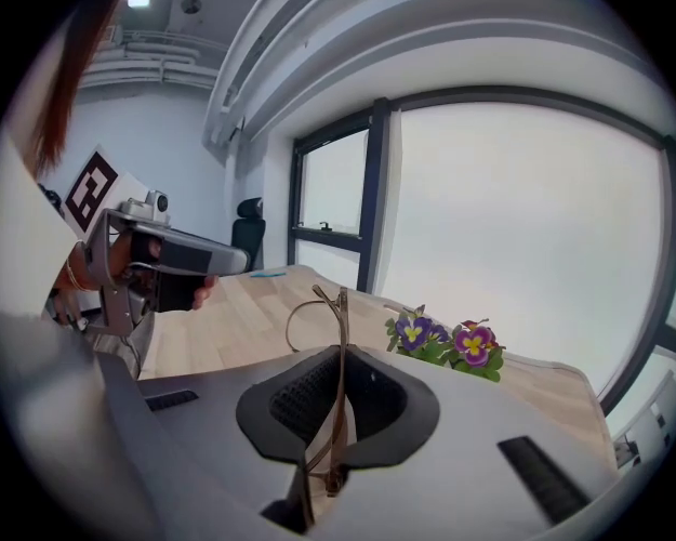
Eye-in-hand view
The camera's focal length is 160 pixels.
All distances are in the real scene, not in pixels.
point-to-point distance point 272,187–point 318,140: 555 mm.
point-to-point distance point 297,311–point 244,198: 1806 mm.
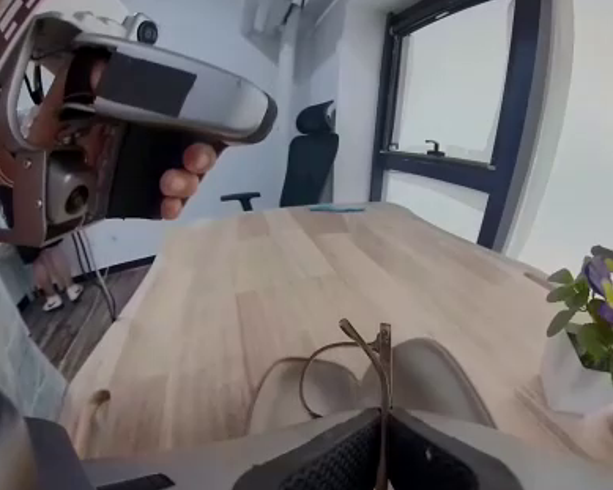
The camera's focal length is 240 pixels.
point-to-point distance point 287,114–point 344,219: 1444 mm.
point-to-point distance point 257,241–point 345,435: 485 mm.
